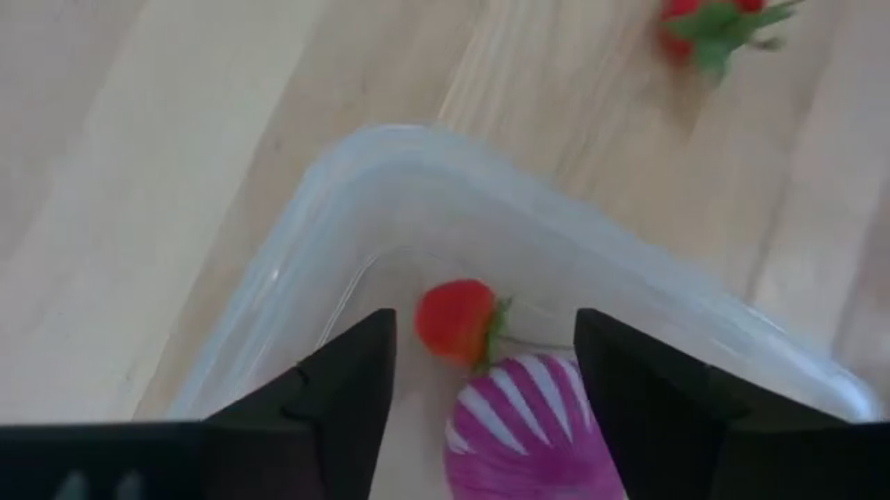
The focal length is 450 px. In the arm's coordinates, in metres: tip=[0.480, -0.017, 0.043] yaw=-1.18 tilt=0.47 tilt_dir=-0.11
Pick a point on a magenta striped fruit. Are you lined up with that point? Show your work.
Magenta striped fruit: at (536, 422)
Where the gripper would land: (453, 320)
Error right in the picture ≈ 0.015 m
Error up in the picture ≈ -0.026 m
Picture right, in the arm's axes = (cos(yaw), sin(yaw)) = (cos(-1.18), sin(-1.18)) = (0.381, -0.925)
Picture up, in the arm's axes = (-sin(yaw), cos(yaw)) = (0.925, 0.381)
Move = error right × picture right + error up × picture up = 0.015 × (0.381, -0.925) + (-0.026) × (0.925, 0.381) = (-0.018, -0.024) m
Target = tip + move = (0.480, -0.017) + (-0.018, -0.024) = (0.462, -0.041) m
Distance to move = √((-0.018)² + (-0.024)²) = 0.030 m
Lined up (within 0.02 m)? 0.030 ≥ 0.02, so no
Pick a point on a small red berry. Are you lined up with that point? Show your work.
Small red berry: at (458, 320)
Where the gripper would land: (453, 320)
Error right in the picture ≈ 0.002 m
Error up in the picture ≈ 0.000 m
Picture right, in the arm's axes = (cos(yaw), sin(yaw)) = (cos(-1.18), sin(-1.18)) = (0.381, -0.925)
Picture up, in the arm's axes = (-sin(yaw), cos(yaw)) = (0.925, 0.381)
Move = error right × picture right + error up × picture up = 0.002 × (0.381, -0.925) + 0.000 × (0.925, 0.381) = (0.001, -0.002) m
Target = tip + move = (0.480, -0.017) + (0.001, -0.002) = (0.481, -0.019) m
Distance to move = √(0.001² + (-0.002)²) = 0.002 m
Lined up (within 0.02 m)? 0.002 < 0.02, so yes
